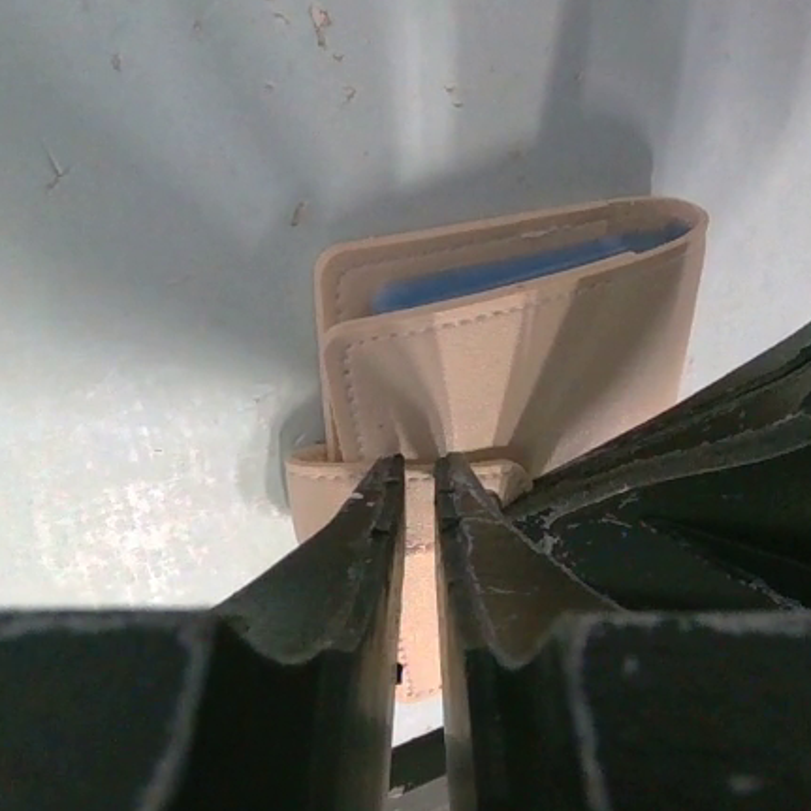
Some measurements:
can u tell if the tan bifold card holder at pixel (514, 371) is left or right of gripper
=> right
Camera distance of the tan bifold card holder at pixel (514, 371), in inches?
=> 5.8
